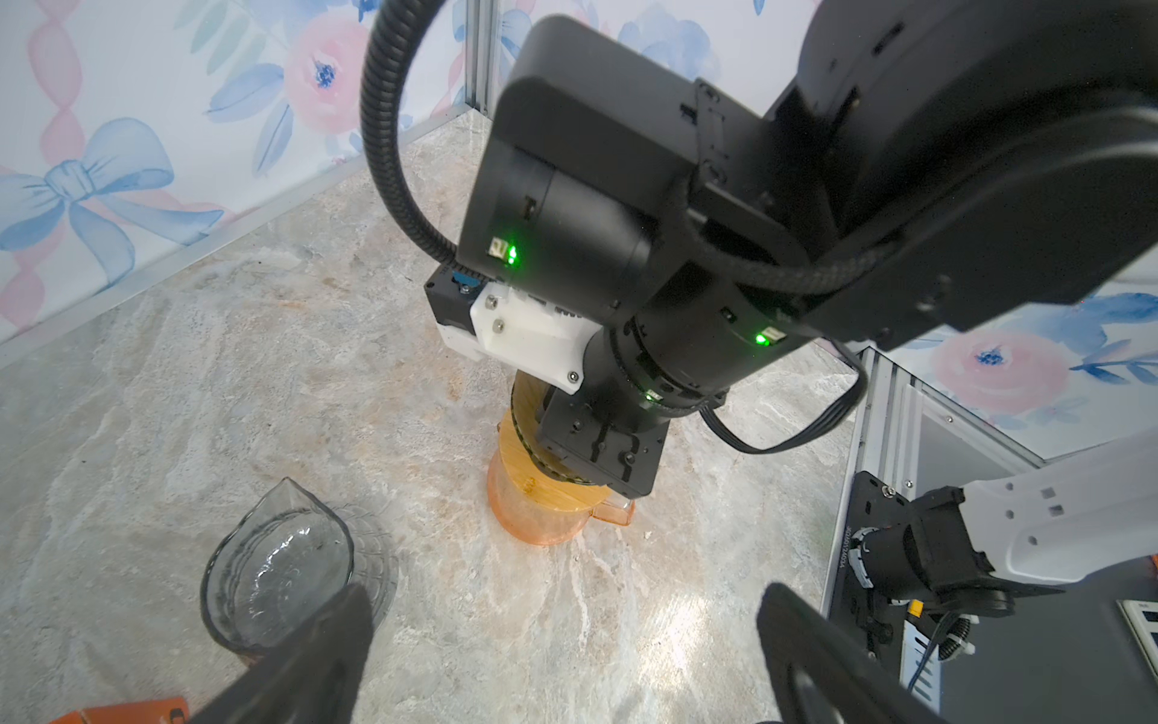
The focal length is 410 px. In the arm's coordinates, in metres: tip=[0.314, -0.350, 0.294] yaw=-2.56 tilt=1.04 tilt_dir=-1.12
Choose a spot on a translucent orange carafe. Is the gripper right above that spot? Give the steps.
Translucent orange carafe: at (538, 523)
Going straight down, the gripper lands at: (491, 631)
Offset right in the image ≈ 0.028 m
Offset up in the image ≈ 0.069 m
Image right, in the arm's axes = (cos(yaw), sin(yaw)) = (cos(-2.56), sin(-2.56)) = (-0.836, -0.549)
Image up, in the arm's axes = (-sin(yaw), cos(yaw)) = (0.549, -0.836)
Move = offset right × image right + offset up × image up = 0.028 × (-0.836, -0.549) + 0.069 × (0.549, -0.836) = (0.014, -0.073) m
Goal = tip + move = (0.314, -0.350) + (0.014, -0.073) = (0.328, -0.423) m
Distance to move = √(0.014² + (-0.073)²) = 0.074 m
Lined up (within 0.02 m)? 0.074 ≥ 0.02, so no
